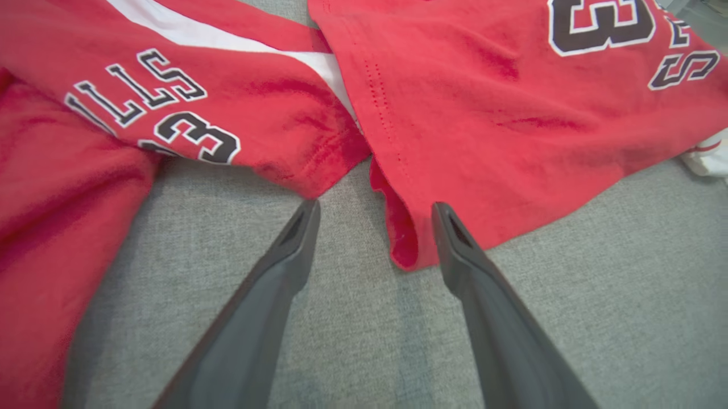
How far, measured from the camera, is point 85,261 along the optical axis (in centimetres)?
8.5

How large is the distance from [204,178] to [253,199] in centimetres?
2.4

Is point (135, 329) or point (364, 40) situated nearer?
point (135, 329)

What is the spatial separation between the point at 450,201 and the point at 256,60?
0.110 meters

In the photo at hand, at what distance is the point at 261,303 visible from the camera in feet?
0.215

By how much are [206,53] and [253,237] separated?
0.079 m

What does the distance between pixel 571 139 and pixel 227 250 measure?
19.3 cm

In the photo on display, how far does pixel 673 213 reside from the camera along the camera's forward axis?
180 millimetres

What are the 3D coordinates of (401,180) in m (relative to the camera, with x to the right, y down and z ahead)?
(0.017, -0.007, 0.124)

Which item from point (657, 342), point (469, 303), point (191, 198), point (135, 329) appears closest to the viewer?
point (469, 303)

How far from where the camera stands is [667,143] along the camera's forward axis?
0.169 meters

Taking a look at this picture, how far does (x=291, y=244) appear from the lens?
0.081 m

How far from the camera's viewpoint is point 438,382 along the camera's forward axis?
11.0cm

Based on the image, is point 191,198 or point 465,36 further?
point 465,36

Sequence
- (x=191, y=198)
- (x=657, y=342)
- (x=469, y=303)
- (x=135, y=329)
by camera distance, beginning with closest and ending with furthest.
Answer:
(x=469, y=303) → (x=135, y=329) → (x=191, y=198) → (x=657, y=342)

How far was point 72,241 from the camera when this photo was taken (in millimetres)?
85

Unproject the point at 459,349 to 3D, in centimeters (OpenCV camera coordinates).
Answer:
(4.1, 6.5, 11.6)

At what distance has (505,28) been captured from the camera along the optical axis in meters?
0.154

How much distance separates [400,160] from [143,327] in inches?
4.70

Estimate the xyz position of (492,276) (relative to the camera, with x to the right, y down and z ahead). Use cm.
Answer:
(3.3, 2.1, 7.2)

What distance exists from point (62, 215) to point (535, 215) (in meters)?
0.200

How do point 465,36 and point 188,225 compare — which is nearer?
point 188,225

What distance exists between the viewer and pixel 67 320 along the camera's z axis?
77 mm
